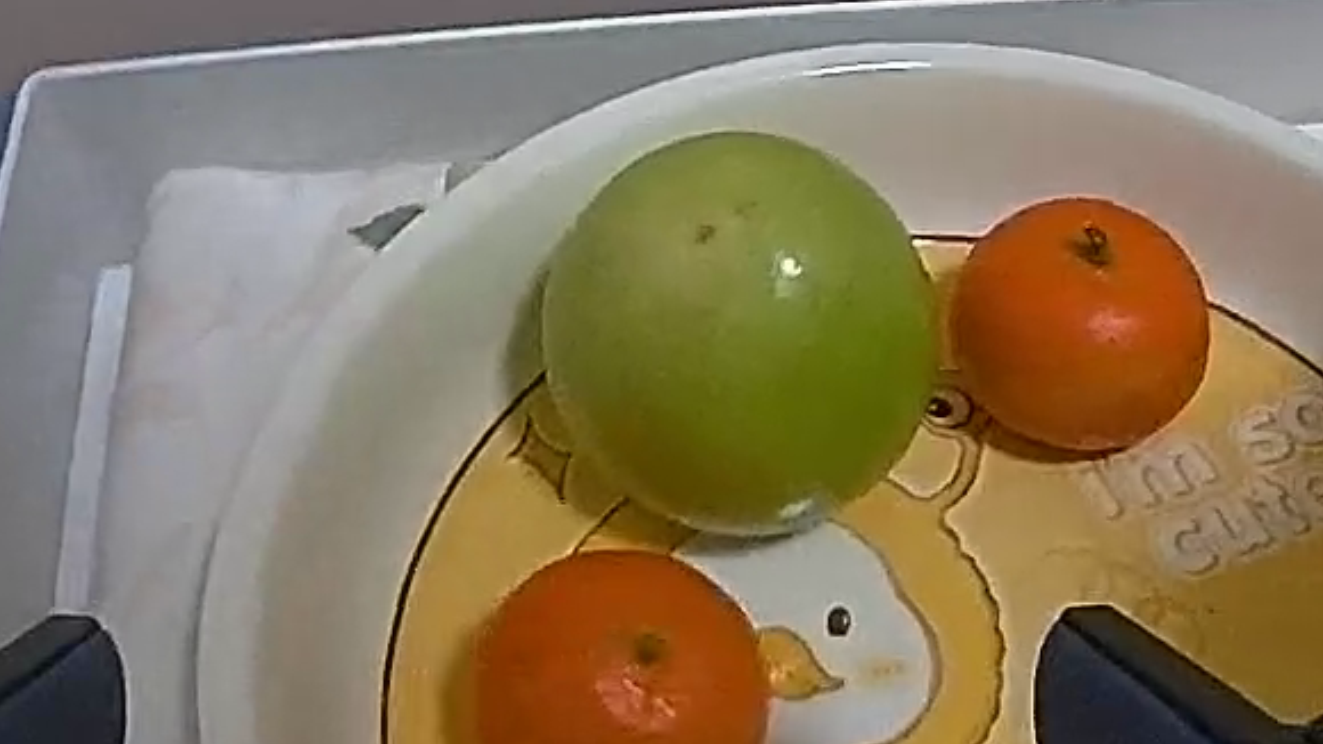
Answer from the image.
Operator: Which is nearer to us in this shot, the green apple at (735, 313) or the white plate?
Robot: the green apple
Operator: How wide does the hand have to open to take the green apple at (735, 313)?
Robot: 5.4cm
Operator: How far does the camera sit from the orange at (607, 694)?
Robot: 19.8cm
